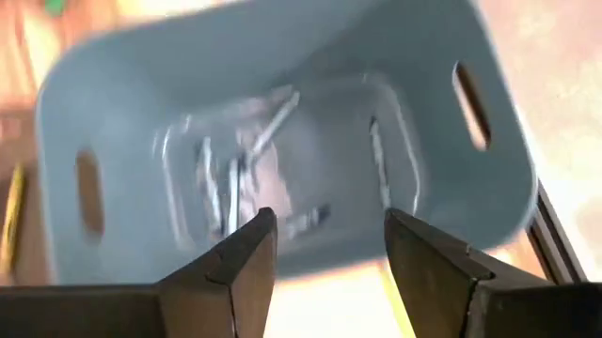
the point at (508, 257) depth value: 27.2 cm
the point at (197, 134) z distance from camera: 29.2 cm
nearest pick (the point at (181, 54), the point at (475, 14)): the point at (475, 14)
